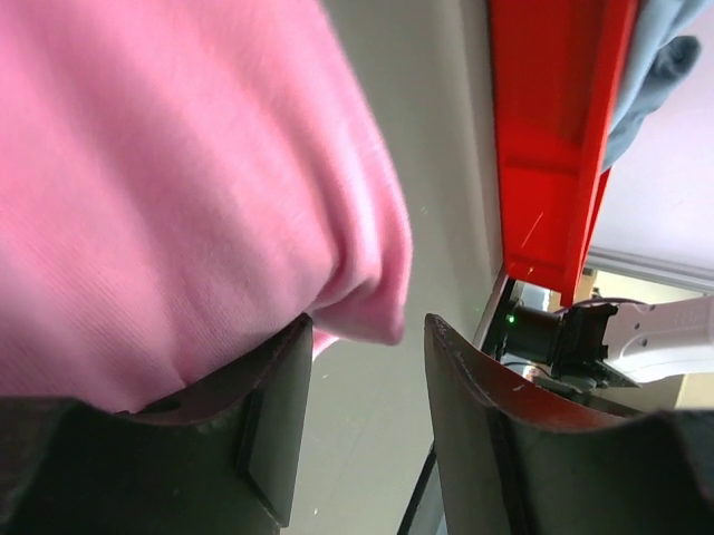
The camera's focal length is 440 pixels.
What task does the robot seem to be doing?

It seems to be picking up or folding a piece of fabric on a table.

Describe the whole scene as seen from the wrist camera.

Two dark gripper fingers reach toward a pink cloth lying on a pale grey surface. A red bin stands near the upper right with blue-grey fabric beside or in it. Part of another white and black robotic device is visible at the right.

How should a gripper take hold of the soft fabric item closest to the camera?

Pinch a folded edge gently

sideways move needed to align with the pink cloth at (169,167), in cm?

left by 4.1cm

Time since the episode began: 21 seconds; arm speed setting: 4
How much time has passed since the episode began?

21 seconds

